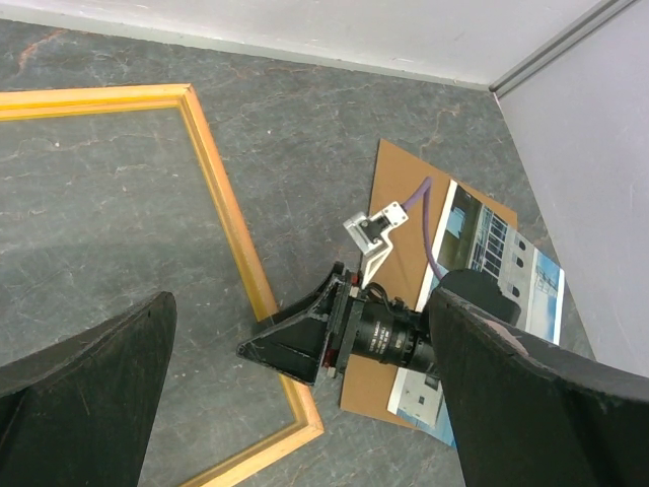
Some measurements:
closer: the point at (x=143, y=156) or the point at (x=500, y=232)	The point at (x=143, y=156)
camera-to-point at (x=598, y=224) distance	80.3 cm
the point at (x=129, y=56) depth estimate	51.8 cm
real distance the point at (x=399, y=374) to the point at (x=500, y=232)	33.8 cm
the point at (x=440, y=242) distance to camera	67.5 cm
